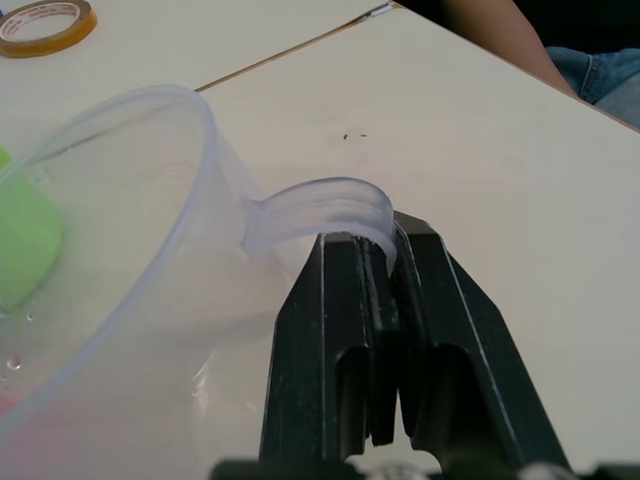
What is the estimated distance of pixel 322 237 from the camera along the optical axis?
0.073 meters

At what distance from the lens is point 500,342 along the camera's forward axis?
0.198 ft

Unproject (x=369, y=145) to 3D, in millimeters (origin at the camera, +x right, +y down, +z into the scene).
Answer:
(30, -58, 242)

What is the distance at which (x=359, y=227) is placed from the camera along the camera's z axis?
75 mm

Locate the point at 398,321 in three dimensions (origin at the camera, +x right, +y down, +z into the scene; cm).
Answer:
(1.2, 1.3, 6.3)

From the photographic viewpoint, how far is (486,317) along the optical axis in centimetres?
6.2

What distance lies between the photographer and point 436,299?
0.062 m

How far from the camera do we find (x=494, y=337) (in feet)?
0.198

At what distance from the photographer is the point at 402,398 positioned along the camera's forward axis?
65mm

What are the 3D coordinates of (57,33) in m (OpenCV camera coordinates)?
(-0.274, -0.214, 0.407)

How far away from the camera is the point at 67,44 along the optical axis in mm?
408

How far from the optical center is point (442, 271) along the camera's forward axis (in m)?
0.067
